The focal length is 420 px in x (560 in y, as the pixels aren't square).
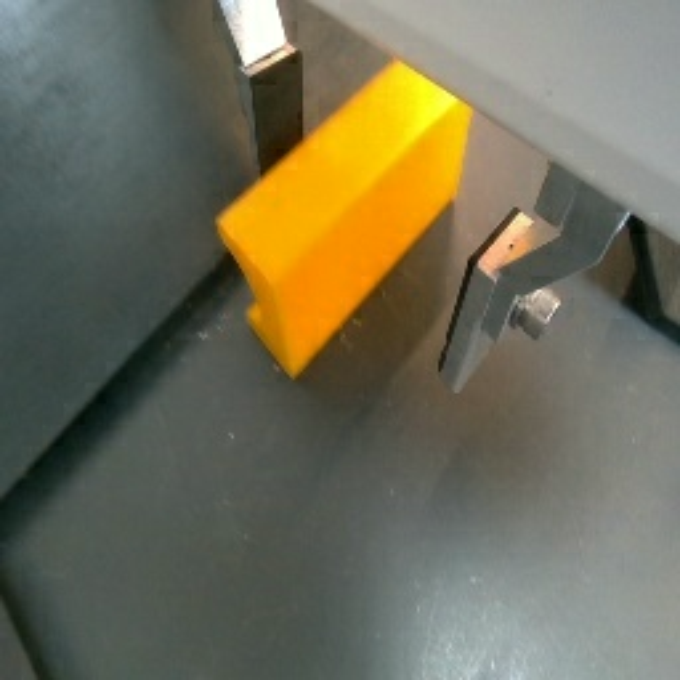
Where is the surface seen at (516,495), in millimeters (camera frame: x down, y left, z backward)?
(38, -62, -138)

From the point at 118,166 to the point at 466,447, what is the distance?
0.15 m

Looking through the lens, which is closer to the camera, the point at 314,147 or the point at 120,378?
the point at 314,147

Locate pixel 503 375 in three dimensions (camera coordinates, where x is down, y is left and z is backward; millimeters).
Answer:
(9, -64, -156)

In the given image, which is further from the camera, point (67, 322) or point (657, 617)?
point (67, 322)

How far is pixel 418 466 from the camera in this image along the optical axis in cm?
14.5

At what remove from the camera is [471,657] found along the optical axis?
121 mm

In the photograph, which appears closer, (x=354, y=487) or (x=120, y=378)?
(x=354, y=487)

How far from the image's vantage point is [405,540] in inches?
5.32

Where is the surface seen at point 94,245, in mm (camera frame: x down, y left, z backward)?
(-27, 87, -151)

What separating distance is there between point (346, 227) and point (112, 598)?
0.388 ft

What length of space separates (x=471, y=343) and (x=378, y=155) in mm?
56

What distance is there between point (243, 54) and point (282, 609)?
13.5 centimetres

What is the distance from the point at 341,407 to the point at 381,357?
0.02 m

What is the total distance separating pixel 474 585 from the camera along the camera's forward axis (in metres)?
0.13

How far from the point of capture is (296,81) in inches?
5.86

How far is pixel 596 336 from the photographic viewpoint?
160 mm

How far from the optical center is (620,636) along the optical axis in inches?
4.76

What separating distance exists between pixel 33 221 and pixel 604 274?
0.716ft

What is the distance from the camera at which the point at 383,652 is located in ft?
0.40

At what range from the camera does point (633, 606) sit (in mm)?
123
